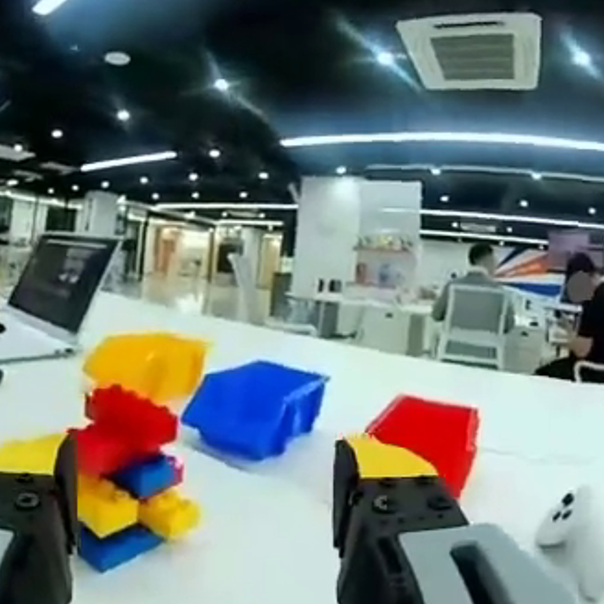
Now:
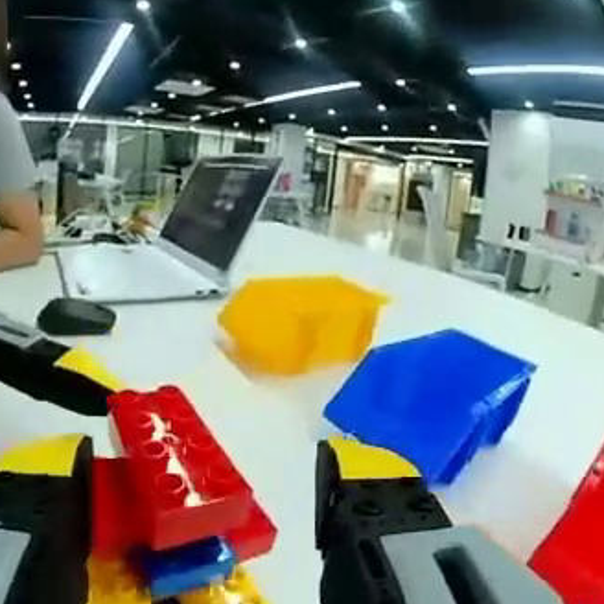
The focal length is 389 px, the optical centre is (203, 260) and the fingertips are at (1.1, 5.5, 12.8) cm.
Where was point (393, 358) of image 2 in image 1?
[222, 382]
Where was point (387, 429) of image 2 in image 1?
[228, 427]
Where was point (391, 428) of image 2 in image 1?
[230, 426]
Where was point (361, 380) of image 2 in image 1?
[204, 395]
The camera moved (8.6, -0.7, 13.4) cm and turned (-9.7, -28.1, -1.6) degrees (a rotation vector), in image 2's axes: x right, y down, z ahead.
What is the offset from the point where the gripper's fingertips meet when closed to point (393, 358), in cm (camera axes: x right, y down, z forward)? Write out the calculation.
In image 1: (222, 382)
Lens distortion: too large to triangulate
Depth by eye ≈ 29.5 cm
Right of the camera ≈ 16.1 cm
Down from the camera ≈ 8.3 cm
Offset = (right, down, depth) - fingertips = (16.1, 8.3, 29.5) - (1.1, 5.5, 12.8) = (15.0, 2.8, 16.7) cm
Between the fingers? no
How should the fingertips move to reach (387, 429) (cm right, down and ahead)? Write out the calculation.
In image 1: (228, 427)
Lens distortion: too large to triangulate
Depth by eye ≈ 23.6 cm
Right of the camera ≈ 13.1 cm
Down from the camera ≈ 12.1 cm
Offset = (right, down, depth) - fingertips = (13.1, 12.1, 23.6) - (1.1, 5.5, 12.8) = (12.0, 6.6, 10.8) cm
Between the fingers? no
